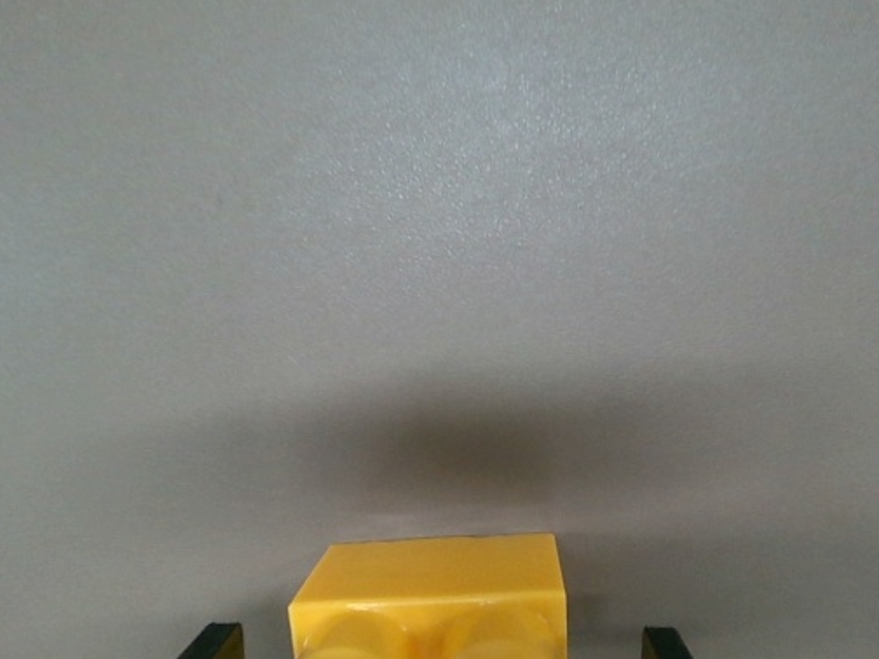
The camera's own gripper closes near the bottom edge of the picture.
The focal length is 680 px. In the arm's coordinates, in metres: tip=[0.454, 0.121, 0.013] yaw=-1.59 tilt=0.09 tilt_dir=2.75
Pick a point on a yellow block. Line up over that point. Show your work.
Yellow block: pixel (431, 651)
Where the gripper would land: (446, 643)
Gap right in the image ≈ 0.000 m
Gap up in the image ≈ 0.011 m
Image right, in the arm's axes = (cos(yaw), sin(yaw)) = (cos(-1.59), sin(-1.59)) = (-0.019, -1.000)
Image up, in the arm's axes = (-sin(yaw), cos(yaw)) = (1.000, -0.019)
Move = gap right · image right + gap up · image up = 0.000 · (-0.019, -1.000) + 0.011 · (1.000, -0.019) = (0.011, 0.000) m
Target = tip + move = (0.454, 0.121) + (0.011, 0.000) = (0.465, 0.121) m
Length of the move = √(0.011² + 0.000²) = 0.011 m
Already lined up (within 0.02 m)? 0.011 < 0.02, so yes
